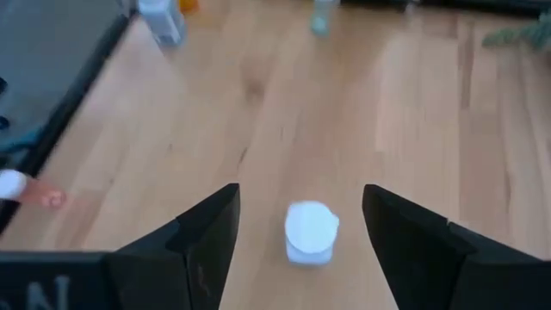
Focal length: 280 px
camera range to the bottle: 21 cm
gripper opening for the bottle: 4 cm
